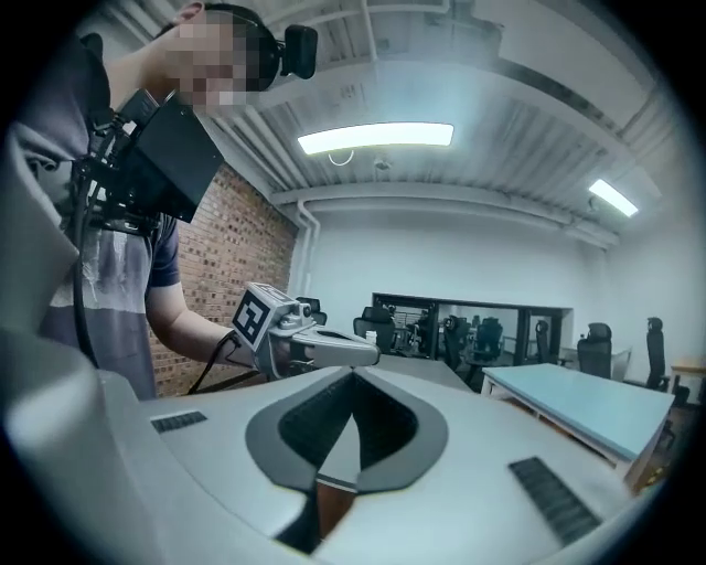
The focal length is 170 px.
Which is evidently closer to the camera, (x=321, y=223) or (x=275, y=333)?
(x=275, y=333)

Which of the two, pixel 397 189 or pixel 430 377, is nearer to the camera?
pixel 430 377

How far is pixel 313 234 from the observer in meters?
2.33

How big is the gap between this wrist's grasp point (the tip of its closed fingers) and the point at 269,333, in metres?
0.12

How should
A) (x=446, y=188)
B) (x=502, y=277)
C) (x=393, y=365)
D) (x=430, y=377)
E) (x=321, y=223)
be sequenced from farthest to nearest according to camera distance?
1. (x=321, y=223)
2. (x=502, y=277)
3. (x=446, y=188)
4. (x=393, y=365)
5. (x=430, y=377)

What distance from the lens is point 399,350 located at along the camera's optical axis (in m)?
2.30

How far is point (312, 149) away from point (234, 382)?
2.49m

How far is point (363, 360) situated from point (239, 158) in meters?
2.19

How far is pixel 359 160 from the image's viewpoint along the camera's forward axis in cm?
185.0

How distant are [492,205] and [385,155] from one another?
141.6cm

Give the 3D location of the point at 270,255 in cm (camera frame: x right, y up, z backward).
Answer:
(-112.8, 34.2, -211.2)

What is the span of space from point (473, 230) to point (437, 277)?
0.94 metres

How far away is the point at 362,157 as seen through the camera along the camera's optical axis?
70.50 inches

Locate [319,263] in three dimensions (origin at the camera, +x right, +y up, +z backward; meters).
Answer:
(-0.528, 0.268, -2.522)

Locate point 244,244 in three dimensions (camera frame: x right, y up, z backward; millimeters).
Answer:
(-1233, 408, -1656)

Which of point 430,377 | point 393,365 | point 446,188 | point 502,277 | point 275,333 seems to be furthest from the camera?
point 502,277

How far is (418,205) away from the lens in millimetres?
1788

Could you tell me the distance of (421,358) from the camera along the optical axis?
2.18 m

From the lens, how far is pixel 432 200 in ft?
5.70

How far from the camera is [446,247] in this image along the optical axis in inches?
84.10

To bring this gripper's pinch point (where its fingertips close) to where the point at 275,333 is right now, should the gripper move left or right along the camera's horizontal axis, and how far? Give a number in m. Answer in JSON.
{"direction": "left", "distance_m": 0.085}

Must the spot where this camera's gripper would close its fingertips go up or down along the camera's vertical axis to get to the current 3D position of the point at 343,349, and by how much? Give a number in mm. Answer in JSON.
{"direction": "down", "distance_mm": 24}

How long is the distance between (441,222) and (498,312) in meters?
1.64

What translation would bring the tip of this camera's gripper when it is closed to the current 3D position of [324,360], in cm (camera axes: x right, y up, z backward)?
(-2.6, -3.8, -7.0)

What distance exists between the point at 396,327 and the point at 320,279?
134.5 cm

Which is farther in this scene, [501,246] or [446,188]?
[501,246]

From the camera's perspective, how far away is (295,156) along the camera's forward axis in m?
1.82
